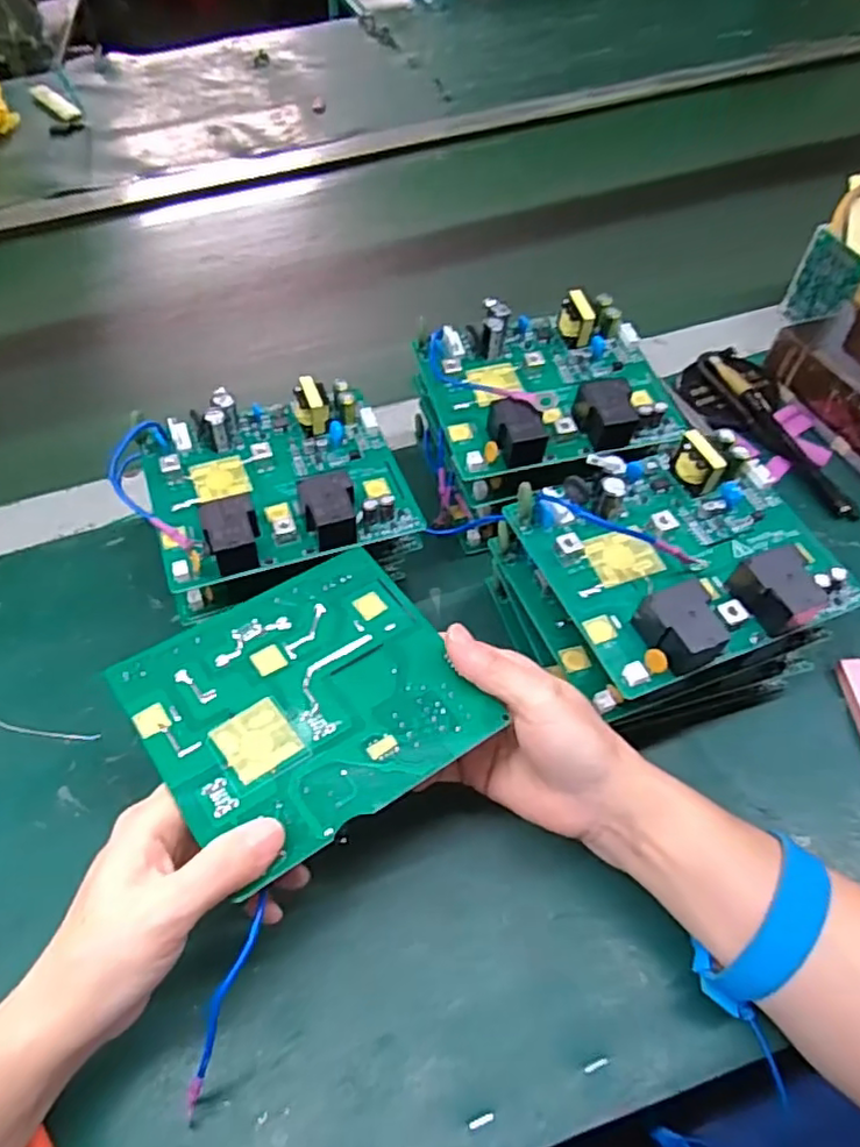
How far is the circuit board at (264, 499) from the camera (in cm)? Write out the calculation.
Edge pixels: (119, 501), (384, 436)
Physical size ≈ 14.1 cm
Size in the image = √((384 − 119)² + (501 − 436)²) = 273 px
Focal length ≈ 700 px
Depth = focal length × physical size ÷ size in the image = 700 × 14.1 ÷ 273 = 36.2 cm
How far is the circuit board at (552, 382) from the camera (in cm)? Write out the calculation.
Edge pixels: (417, 423), (646, 356)
Physical size ≈ 13.5 cm
Size in the image = √((646 − 417)² + (423 − 356)²) = 239 px
Depth = focal length × physical size ÷ size in the image = 700 × 13.5 ÷ 239 = 39.5 cm
